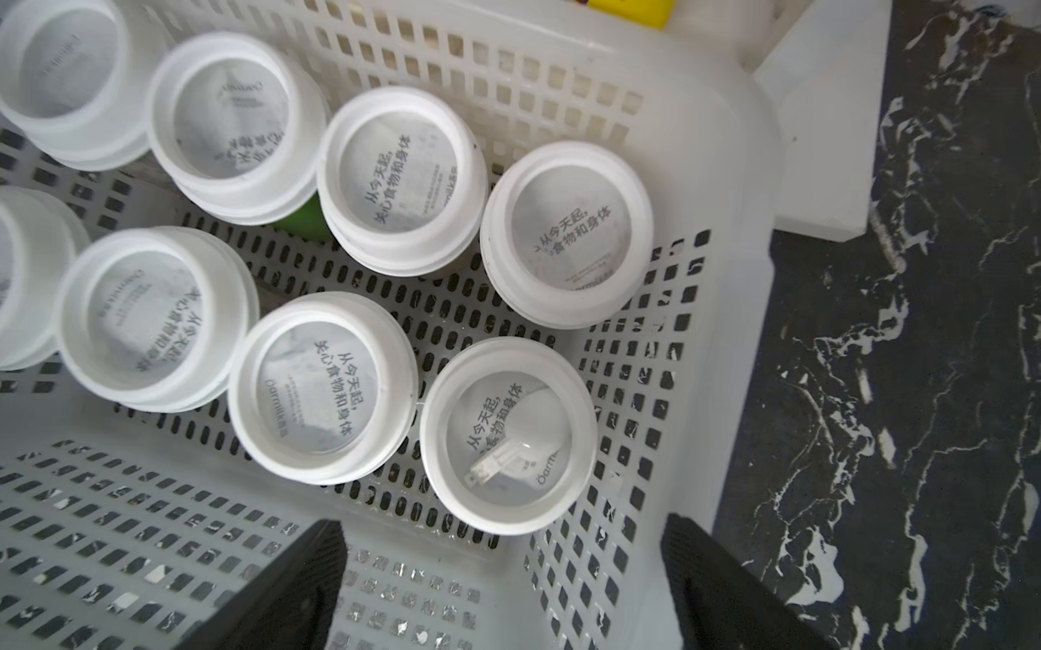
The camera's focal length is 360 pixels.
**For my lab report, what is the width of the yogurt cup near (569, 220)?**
0.069 meters wide.

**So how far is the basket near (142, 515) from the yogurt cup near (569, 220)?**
My estimate is 0.242 meters.

